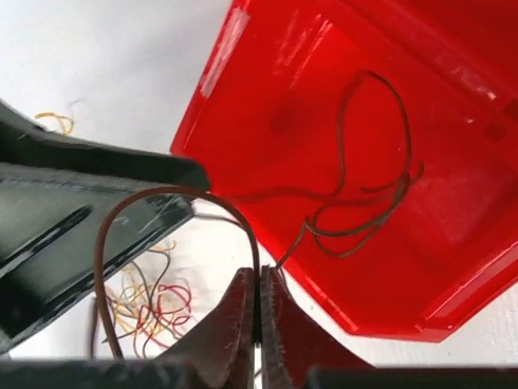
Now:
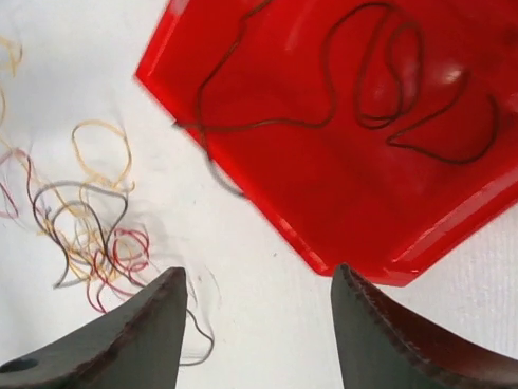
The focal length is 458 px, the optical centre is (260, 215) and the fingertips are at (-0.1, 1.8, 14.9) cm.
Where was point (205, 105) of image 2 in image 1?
[234, 174]
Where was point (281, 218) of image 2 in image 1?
[310, 280]
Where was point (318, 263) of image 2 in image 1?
[349, 324]
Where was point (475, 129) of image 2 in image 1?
[502, 185]
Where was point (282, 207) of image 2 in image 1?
[311, 271]
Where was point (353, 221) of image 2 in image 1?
[383, 279]
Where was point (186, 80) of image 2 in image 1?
[216, 153]
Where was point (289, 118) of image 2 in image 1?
[308, 190]
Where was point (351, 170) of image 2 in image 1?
[380, 227]
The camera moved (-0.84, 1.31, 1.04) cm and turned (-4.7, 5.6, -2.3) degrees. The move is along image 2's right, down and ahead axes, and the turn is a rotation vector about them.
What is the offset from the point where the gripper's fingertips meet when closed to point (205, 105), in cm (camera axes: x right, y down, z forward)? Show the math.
In image 1: (234, 174)
Lens distortion: small
Corrected for the turn = (234, 174) rotated by (4.7, -5.6, 2.3) degrees = (191, 133)
Disparity in y = 133 − 105 = 28 px
Pixels from centre = 133 − 215 = -82 px
Depth = (focal length × move down − pixels from centre × move ahead) / disparity = (458 × 1.31 − (-82) × 1.04) / 28 = (599.98 − (-85.28)) / 28 = 685.26 / 28 = 24.5 cm
Right of the camera = (x − centre x) × depth / focal length = (205 − 260) × 24.5 / 458 = -2.9 cm
Down from the camera = (y − centre y) × depth / focal length = (105 − 215) × 24.5 / 458 = -5.9 cm
From the fingertips = (right, down, depth) − fingertips = (-2.9, -5.9, 24.5) − (-0.1, 1.8, 14.9) = (-2.8, -7.7, 9.6) cm
If I closed now, would that point be between the fingertips? no
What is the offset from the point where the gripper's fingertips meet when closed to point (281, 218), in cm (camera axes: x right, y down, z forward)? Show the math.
In image 1: (310, 280)
Lens distortion: small
Corrected for the turn = (310, 280) rotated by (4.7, -5.6, 2.3) degrees = (263, 243)
Disparity in y = 243 − 218 = 25 px
Pixels from centre = 243 − 215 = 28 px
Depth = (focal length × move down − pixels from centre × move ahead) / disparity = (458 × 1.31 − 28 × 1.04) / 25 = (599.98 − 29.12) / 25 = 570.86 / 25 = 22.8 cm
Right of the camera = (x − centre x) × depth / focal length = (281 − 260) × 22.8 / 458 = 1.0 cm
Down from the camera = (y − centre y) × depth / focal length = (218 − 215) × 22.8 / 458 = 0.1 cm
From the fingertips = (right, down, depth) − fingertips = (1.0, 0.1, 22.8) − (-0.1, 1.8, 14.9) = (1.1, -1.7, 7.9) cm
If I closed now, would that point be between the fingertips? no
